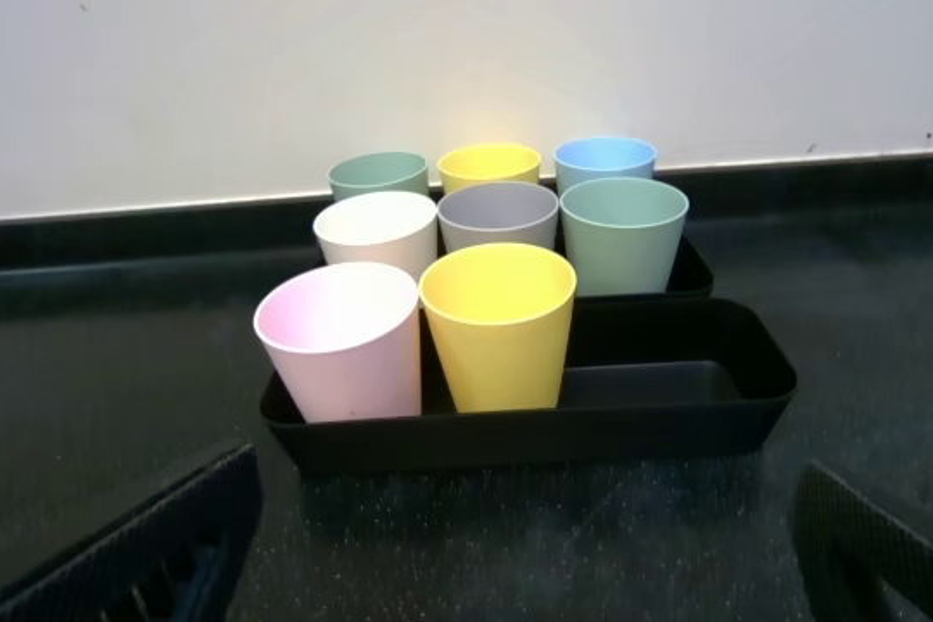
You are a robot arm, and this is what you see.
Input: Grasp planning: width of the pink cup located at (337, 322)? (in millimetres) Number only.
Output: 68
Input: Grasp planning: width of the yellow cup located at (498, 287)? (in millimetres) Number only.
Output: 65
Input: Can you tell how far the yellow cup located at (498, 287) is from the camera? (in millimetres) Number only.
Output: 308
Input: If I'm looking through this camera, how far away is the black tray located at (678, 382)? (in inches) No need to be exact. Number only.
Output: 13
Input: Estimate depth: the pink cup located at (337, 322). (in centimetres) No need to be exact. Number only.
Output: 29
